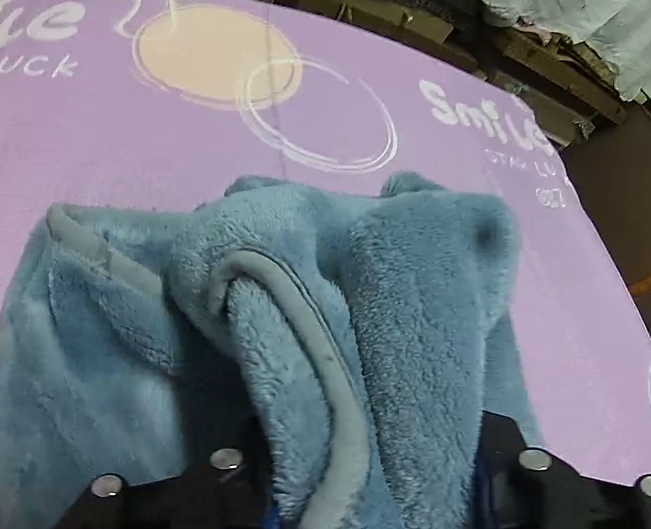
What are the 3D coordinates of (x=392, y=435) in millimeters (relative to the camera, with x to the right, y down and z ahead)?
(14, 37, 83)

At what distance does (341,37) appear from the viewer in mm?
413

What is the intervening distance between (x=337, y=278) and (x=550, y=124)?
4.881ft

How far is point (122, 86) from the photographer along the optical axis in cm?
24.8

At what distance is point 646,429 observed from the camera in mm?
287

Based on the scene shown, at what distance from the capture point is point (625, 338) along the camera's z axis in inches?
13.94

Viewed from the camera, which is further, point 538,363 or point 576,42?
point 576,42

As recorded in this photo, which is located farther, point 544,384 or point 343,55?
point 343,55

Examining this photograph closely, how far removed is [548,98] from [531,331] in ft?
3.94

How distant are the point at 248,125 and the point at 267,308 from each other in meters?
0.22

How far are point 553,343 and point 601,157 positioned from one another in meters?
1.45

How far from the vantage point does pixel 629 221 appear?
1.22 m

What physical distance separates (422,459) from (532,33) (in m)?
1.26

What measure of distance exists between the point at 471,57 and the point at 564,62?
306 millimetres

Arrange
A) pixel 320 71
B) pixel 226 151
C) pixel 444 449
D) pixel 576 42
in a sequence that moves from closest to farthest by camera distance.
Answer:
pixel 444 449
pixel 226 151
pixel 320 71
pixel 576 42

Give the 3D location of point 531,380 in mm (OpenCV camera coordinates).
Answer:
(145, 84, 259)

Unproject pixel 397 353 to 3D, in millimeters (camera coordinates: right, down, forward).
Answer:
(16, 21, 92)

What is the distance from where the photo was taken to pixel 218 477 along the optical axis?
72 mm

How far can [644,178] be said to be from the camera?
3.817ft

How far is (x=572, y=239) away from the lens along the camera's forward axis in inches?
16.26

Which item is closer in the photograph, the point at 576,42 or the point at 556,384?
the point at 556,384

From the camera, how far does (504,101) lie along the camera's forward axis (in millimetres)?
531

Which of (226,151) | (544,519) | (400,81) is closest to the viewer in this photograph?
(544,519)
